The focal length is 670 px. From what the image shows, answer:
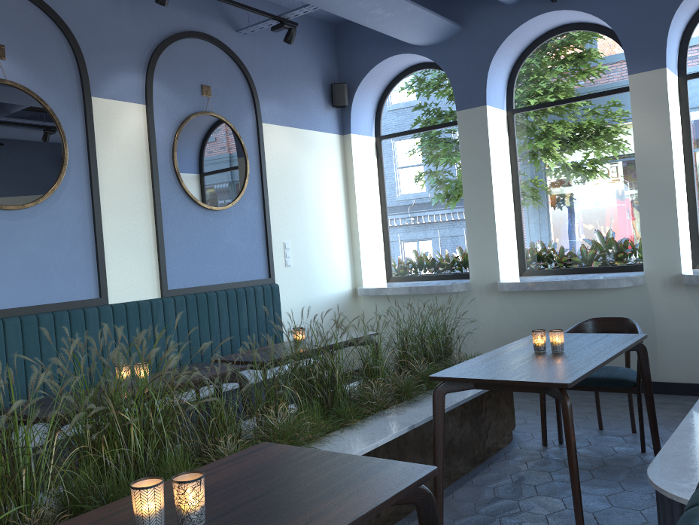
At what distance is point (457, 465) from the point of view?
392 cm

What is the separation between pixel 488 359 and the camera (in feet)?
11.8

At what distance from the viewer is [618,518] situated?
3240 millimetres

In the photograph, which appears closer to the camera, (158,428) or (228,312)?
(158,428)

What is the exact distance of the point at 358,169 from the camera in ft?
24.2

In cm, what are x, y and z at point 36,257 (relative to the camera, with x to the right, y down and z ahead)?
(-211, -3, 451)

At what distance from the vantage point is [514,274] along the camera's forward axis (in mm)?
6642

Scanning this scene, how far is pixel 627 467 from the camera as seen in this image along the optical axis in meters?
3.92

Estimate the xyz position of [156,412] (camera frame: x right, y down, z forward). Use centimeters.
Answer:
(-83, 64, 289)

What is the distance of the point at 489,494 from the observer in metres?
3.69

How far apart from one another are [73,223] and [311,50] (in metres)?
3.36

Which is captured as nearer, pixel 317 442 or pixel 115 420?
pixel 115 420

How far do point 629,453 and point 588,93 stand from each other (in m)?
3.51

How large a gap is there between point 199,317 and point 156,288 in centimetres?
45

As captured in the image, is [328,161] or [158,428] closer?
[158,428]

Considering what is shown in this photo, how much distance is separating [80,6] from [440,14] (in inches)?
133

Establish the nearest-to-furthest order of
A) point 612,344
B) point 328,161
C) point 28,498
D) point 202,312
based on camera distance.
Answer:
point 28,498 < point 612,344 < point 202,312 < point 328,161

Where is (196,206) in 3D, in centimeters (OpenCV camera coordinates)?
(-130, -47, 564)

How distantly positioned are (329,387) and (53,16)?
3.26 m

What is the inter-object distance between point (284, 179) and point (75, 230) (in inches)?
90.6

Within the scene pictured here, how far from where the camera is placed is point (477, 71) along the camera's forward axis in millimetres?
6368

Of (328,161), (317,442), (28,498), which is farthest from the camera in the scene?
(328,161)

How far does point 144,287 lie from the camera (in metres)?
5.18
